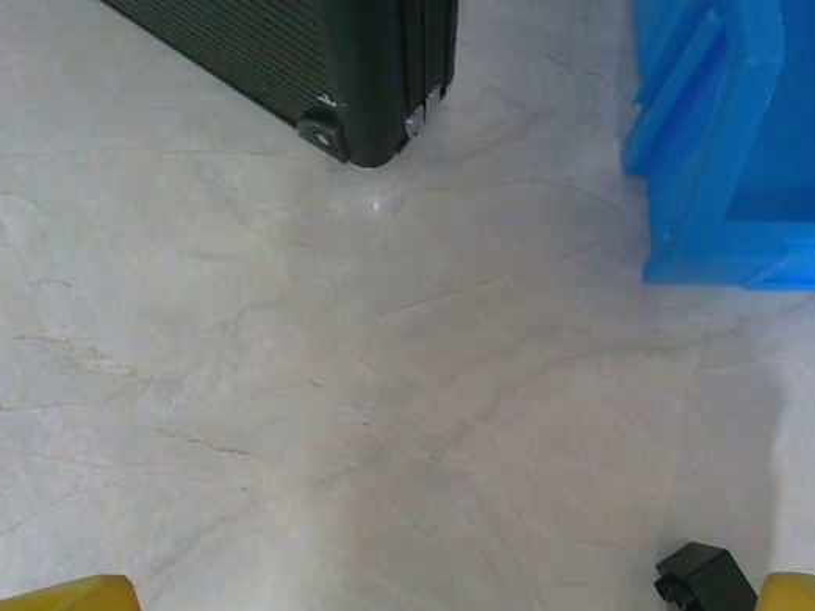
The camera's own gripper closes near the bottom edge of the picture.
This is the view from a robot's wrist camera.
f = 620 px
fingertip plane to the blue tray at pixel [789, 141] (cm) ... 23.3
lens-to-black case at pixel [354, 71] distance (cm) ... 19.5
Up or down in image to aim the gripper at the blue tray at pixel [789, 141] ... up
wrist-cam vertical offset from the tool axis to the black case at pixel [354, 71] (cm; positive means down) ... -7.5
the blue tray at pixel [789, 141] L-R distance from jaws (cm; use signs: + is right) ... 16.1
the black case at pixel [354, 71] side-to-side offset from the gripper axis (cm; count right as positive) ... -2.8
